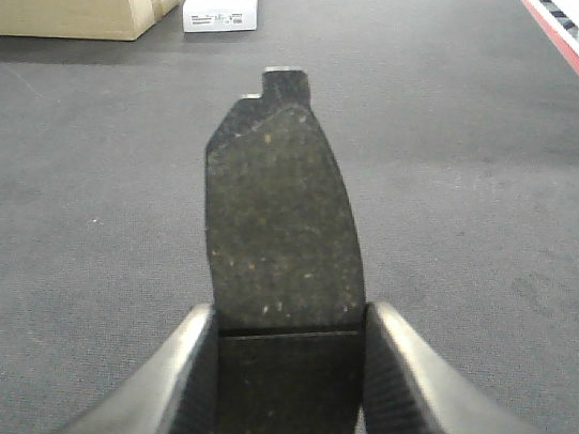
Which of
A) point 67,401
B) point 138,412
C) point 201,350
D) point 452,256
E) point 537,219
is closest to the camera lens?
point 138,412

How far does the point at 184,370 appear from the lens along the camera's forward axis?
9.5 cm

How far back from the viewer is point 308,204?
121 mm

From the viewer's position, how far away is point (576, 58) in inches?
34.11

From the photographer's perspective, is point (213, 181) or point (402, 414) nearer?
point (402, 414)

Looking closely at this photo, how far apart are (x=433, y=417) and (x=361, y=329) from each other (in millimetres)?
43

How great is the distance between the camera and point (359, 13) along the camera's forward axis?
1097mm

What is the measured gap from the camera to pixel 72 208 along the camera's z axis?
572 millimetres

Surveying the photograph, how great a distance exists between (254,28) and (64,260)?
0.676 m

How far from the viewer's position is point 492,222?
53.4cm

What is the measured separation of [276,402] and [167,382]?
4.0cm

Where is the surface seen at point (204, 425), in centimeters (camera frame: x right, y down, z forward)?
(-1.7, 4.2, 10.6)

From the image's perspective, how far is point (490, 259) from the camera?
0.491 metres

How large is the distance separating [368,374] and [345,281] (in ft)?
0.070

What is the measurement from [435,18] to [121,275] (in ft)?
2.781

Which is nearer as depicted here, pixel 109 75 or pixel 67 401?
pixel 67 401

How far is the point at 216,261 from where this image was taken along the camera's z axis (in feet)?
0.390

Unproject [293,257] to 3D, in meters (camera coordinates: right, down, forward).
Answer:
(0.001, 0.009, 0.120)

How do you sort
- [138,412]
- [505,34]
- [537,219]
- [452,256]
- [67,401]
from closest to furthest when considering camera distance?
[138,412] < [67,401] < [452,256] < [537,219] < [505,34]

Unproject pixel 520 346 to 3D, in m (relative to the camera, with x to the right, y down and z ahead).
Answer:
(0.178, 0.101, 0.411)

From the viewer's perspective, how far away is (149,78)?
85.3 cm

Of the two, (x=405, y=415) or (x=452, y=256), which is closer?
(x=405, y=415)

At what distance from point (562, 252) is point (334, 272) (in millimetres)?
448
